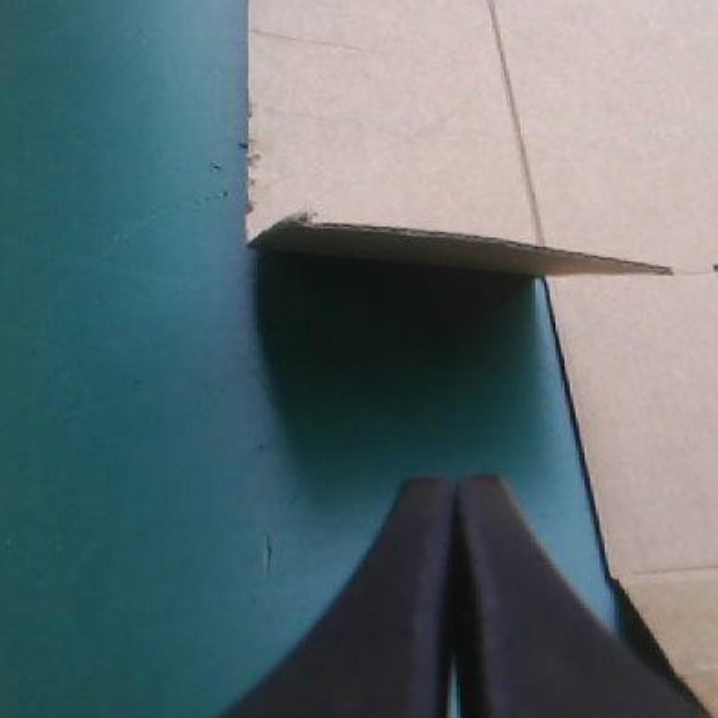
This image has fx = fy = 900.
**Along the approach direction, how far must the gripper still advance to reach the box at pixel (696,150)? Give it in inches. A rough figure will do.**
approximately 9in

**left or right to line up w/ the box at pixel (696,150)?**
right

